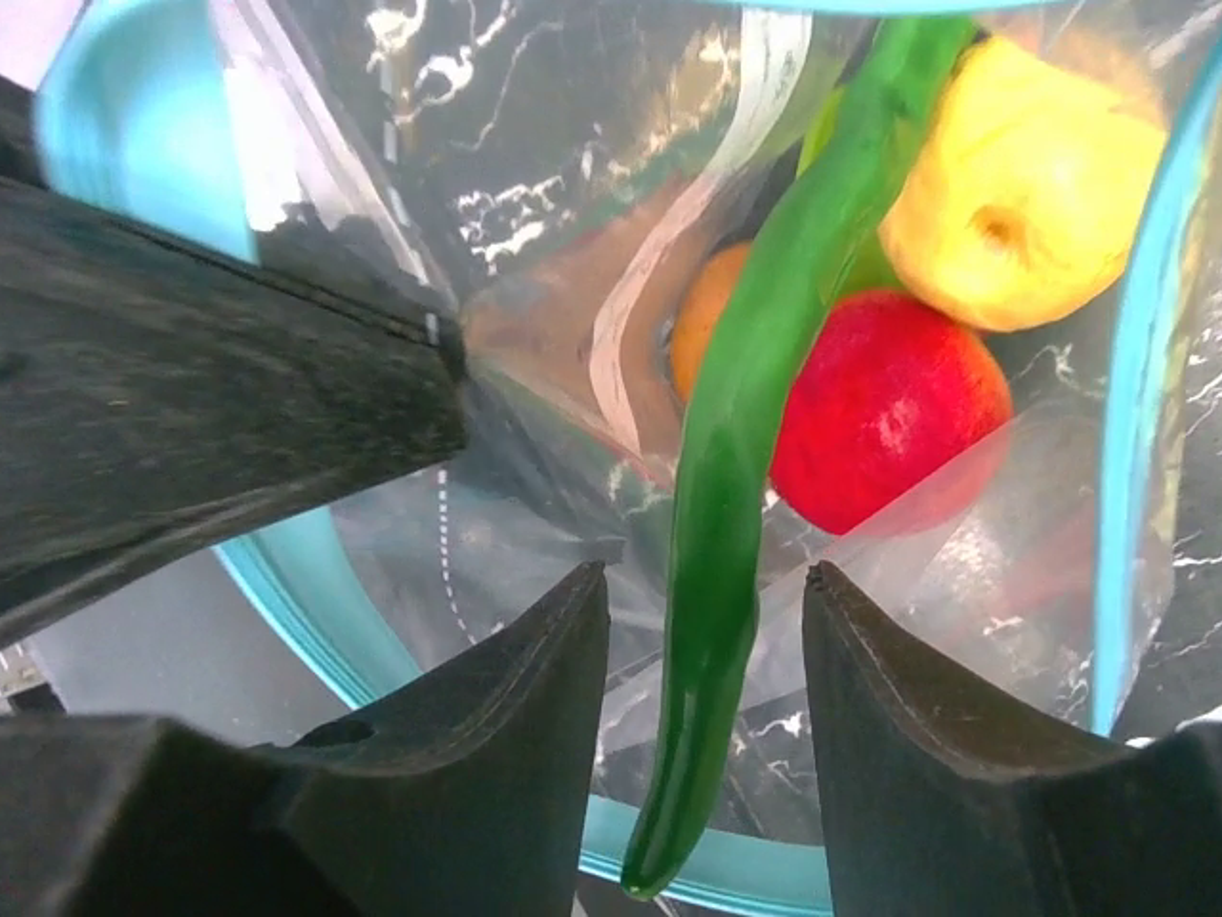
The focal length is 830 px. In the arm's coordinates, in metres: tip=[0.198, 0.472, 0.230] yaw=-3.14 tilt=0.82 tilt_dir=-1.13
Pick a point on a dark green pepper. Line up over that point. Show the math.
Dark green pepper: at (827, 214)
Going straight down, the gripper lands at: (703, 572)
Gap right in the image ≈ 0.016 m
Gap up in the image ≈ 0.064 m
Image right, in the arm's axes = (cos(yaw), sin(yaw)) = (cos(-3.14), sin(-3.14)) = (-1.000, -0.002)
Image up, in the arm's axes = (-sin(yaw), cos(yaw)) = (0.002, -1.000)
Move = gap right × image right + gap up × image up = 0.016 × (-1.000, -0.002) + 0.064 × (0.002, -1.000) = (-0.016, -0.064) m
Target = tip + move = (0.198, 0.472) + (-0.016, -0.064) = (0.182, 0.408) m
Distance to move = √((-0.016)² + (-0.064)²) = 0.066 m
Lined up to begin with (within 0.02 m)? 0.066 ≥ 0.02, so no
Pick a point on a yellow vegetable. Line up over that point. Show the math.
Yellow vegetable: at (1012, 218)
Going straight down, the gripper lands at: (703, 572)
Gap right in the image ≈ 0.044 m
Gap up in the image ≈ 0.070 m
Image right, in the arm's axes = (cos(yaw), sin(yaw)) = (cos(-3.14), sin(-3.14)) = (-1.000, -0.002)
Image up, in the arm's axes = (-sin(yaw), cos(yaw)) = (0.002, -1.000)
Move = gap right × image right + gap up × image up = 0.044 × (-1.000, -0.002) + 0.070 × (0.002, -1.000) = (-0.044, -0.070) m
Target = tip + move = (0.198, 0.472) + (-0.044, -0.070) = (0.154, 0.402) m
Distance to move = √((-0.044)² + (-0.070)²) = 0.083 m
Lined up to begin with (within 0.02 m)? 0.083 ≥ 0.02, so no
